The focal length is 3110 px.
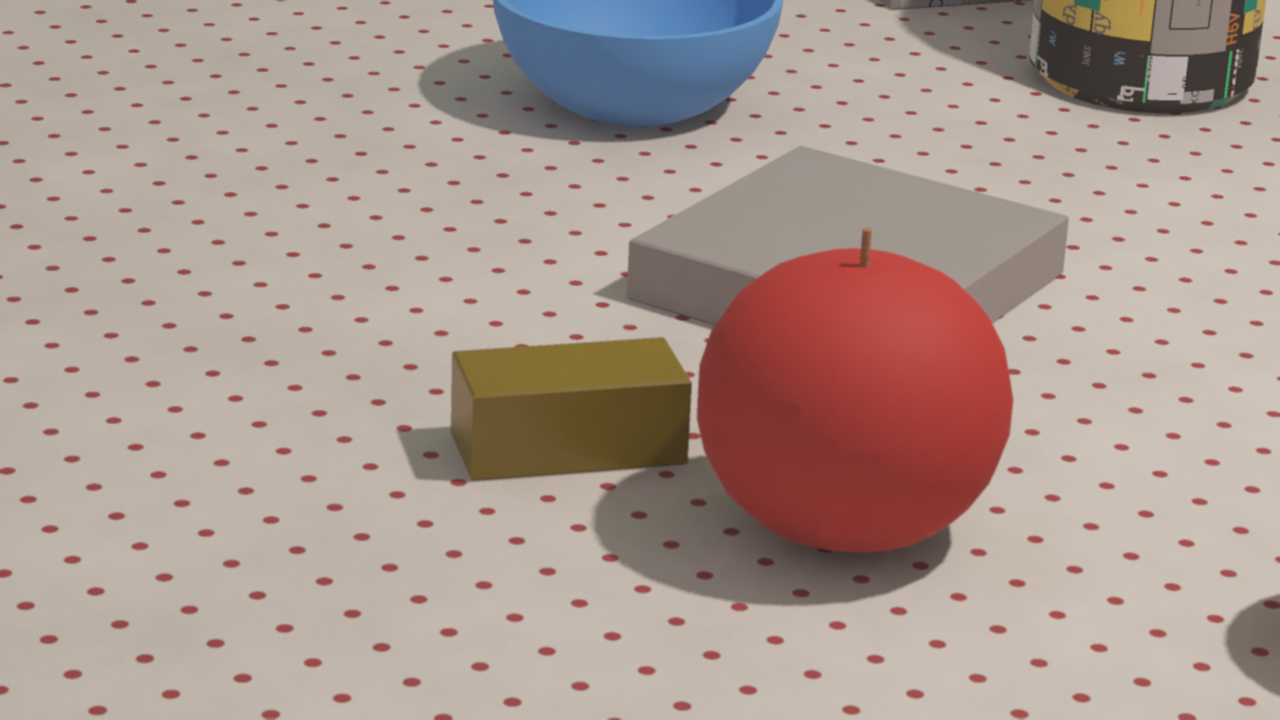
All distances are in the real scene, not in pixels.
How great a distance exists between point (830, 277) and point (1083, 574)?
104 mm

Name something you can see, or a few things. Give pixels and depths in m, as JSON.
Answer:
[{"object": "box", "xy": [570, 408], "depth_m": 0.847}]

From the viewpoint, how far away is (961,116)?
3.696 ft

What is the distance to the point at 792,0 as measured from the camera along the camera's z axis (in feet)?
4.07

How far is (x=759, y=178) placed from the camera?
1007mm

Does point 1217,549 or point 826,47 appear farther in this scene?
point 826,47

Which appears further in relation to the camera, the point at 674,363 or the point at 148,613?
the point at 674,363

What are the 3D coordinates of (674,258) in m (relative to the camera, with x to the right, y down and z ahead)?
(0.011, -0.031, 0.949)

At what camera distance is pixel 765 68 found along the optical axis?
1.17 m

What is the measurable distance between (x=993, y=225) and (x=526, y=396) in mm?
203

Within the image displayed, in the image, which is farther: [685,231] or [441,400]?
[685,231]

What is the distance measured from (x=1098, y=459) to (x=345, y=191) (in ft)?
0.95

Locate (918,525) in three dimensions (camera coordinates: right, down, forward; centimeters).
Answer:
(7.1, 4.2, 79.6)

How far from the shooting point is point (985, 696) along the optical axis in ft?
2.48

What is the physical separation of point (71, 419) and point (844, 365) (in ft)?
0.76

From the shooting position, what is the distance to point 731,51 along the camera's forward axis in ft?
3.52

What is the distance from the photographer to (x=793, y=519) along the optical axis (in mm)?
795

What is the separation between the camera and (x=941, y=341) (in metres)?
0.79
